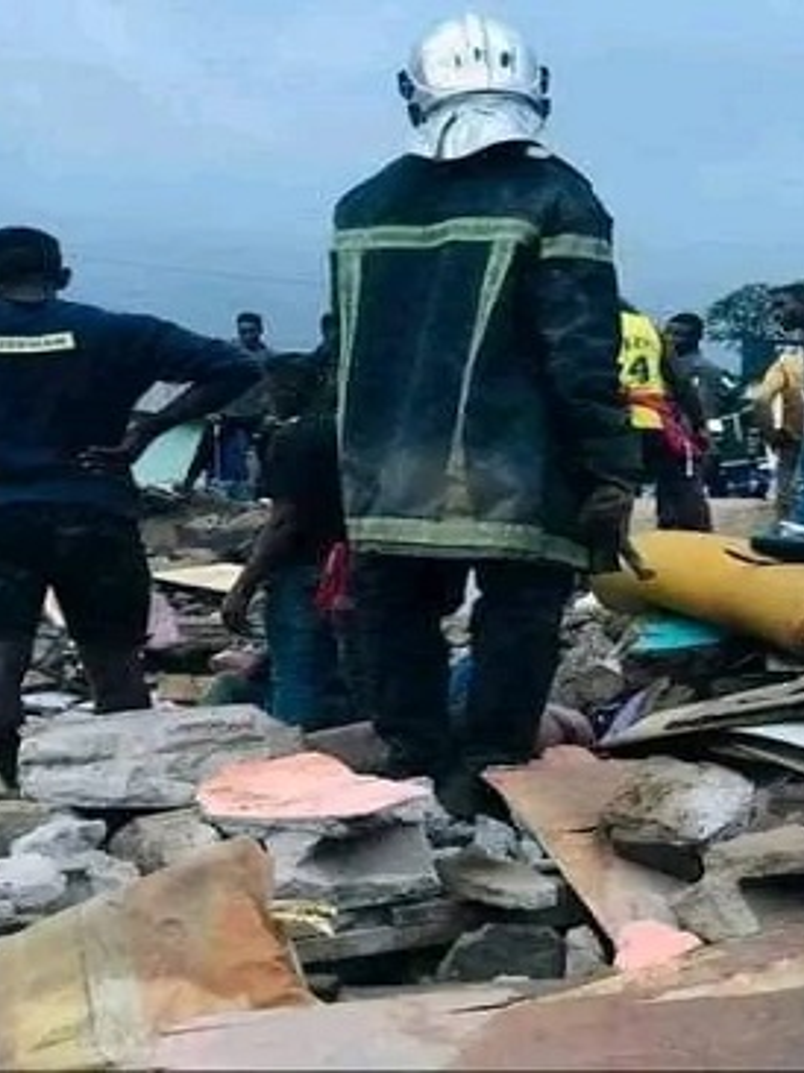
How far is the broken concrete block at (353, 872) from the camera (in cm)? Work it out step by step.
Edges: (273, 875), (435, 861)
Real size: about 26.8 cm
Size in the image = sqrt((435 - 273)^2 + (875 - 861)^2) = 163 px
Focal length: about 2280 px
Distance = focal length * real size / size in the image = 2280 * 26.8 / 163 = 374.9 cm
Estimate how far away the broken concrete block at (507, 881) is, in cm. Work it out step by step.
Edges: (437, 868), (562, 897)
Real size: about 21.2 cm
Size in the image = sqrt((562 - 437)^2 + (897 - 868)^2) = 128 px
Distance = focal length * real size / size in the image = 2280 * 21.2 / 128 = 377.6 cm
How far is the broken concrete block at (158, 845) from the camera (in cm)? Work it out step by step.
Edges: (117, 857), (203, 817)
Real size: about 16.9 cm
Size in the image = sqrt((203 - 117)^2 + (857 - 817)^2) = 95 px
Distance = focal length * real size / size in the image = 2280 * 16.9 / 95 = 405.6 cm
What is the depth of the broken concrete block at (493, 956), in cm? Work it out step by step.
Edges: (441, 961), (566, 961)
Real size: about 19.9 cm
Size in the image = 566 - 441 = 125 px
Distance = focal length * real size / size in the image = 2280 * 19.9 / 125 = 363.0 cm
